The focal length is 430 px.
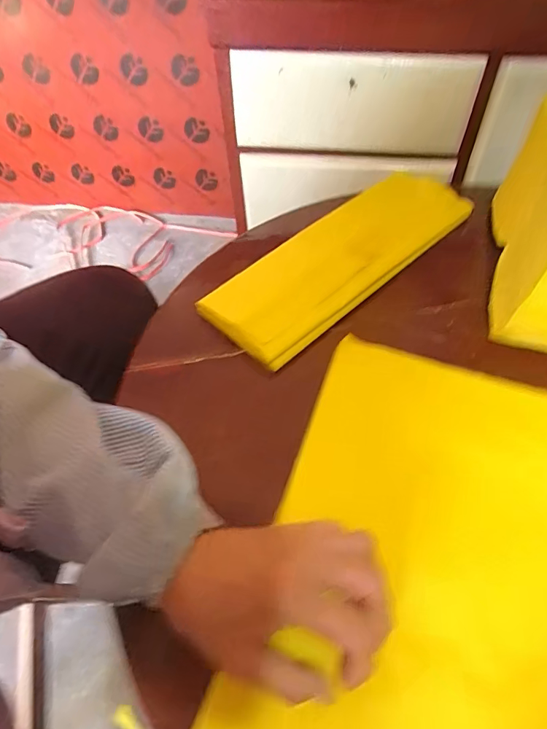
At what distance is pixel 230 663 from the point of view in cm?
24.5

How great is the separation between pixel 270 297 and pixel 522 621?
1.105 feet

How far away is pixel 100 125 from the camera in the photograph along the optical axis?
4.068 ft

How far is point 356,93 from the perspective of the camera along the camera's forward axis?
61.0 cm

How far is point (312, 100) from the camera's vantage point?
64.2 centimetres

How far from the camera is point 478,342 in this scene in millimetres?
437

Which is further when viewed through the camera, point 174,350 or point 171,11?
point 171,11

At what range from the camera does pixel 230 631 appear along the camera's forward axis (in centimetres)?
24.3

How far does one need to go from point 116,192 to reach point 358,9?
3.614ft

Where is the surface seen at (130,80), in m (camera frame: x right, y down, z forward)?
(-0.388, -0.770, 1.159)

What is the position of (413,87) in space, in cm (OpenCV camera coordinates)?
(19.2, -38.0, 58.5)

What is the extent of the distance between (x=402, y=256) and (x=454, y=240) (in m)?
0.082

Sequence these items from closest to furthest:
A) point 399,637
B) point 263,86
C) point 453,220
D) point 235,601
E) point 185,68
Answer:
point 235,601, point 399,637, point 453,220, point 263,86, point 185,68

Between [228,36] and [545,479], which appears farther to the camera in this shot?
[228,36]

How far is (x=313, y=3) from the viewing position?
1.696ft

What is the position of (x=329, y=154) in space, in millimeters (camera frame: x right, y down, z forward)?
(88, -331, 675)

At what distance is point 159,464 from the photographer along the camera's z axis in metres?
0.281

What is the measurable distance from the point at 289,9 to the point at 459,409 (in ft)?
1.730

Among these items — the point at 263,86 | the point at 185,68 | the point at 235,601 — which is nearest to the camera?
the point at 235,601

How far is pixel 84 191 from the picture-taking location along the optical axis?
1425mm

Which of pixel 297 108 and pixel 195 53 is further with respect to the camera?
pixel 195 53

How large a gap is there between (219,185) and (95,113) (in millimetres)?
393

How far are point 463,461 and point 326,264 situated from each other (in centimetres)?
24.6
